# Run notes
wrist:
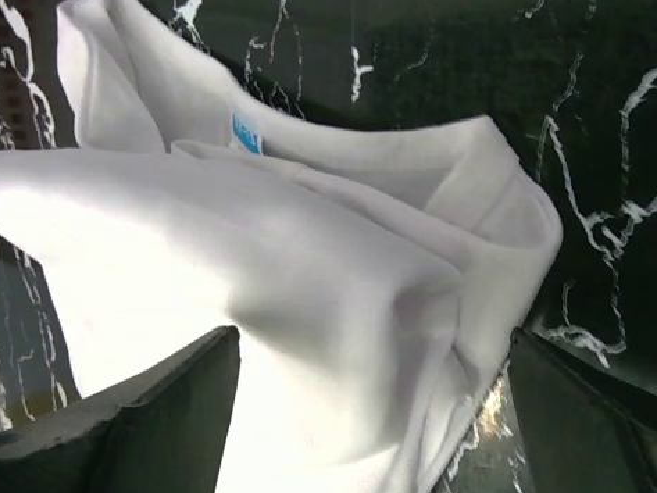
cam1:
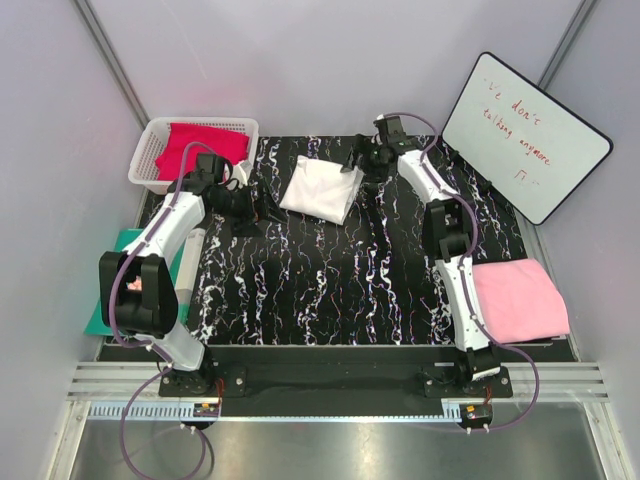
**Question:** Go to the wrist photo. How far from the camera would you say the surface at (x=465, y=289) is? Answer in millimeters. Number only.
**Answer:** 145

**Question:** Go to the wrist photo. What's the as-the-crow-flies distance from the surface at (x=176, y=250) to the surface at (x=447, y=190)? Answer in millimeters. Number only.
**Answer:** 77

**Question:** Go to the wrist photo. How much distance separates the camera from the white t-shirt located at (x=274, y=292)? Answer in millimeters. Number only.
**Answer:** 146

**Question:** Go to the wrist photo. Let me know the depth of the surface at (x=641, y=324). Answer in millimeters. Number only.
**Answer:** 135

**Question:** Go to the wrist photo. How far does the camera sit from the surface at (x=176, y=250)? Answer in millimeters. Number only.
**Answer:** 156

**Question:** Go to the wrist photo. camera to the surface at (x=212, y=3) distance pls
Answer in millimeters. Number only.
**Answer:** 206

